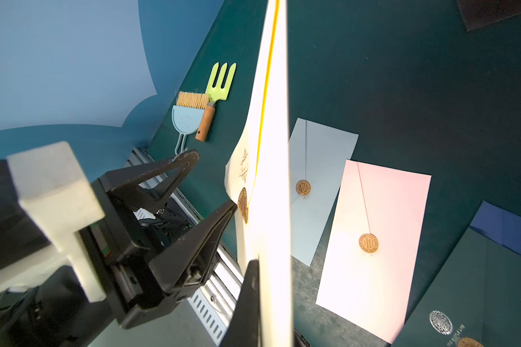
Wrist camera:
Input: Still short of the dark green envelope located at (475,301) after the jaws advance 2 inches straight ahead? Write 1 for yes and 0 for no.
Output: 1
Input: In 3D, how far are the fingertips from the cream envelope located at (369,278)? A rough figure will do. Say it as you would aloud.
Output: Eleven inches
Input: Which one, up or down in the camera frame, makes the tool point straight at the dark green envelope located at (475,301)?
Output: Down
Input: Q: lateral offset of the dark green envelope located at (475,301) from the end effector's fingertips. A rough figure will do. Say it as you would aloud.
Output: Right: ten inches
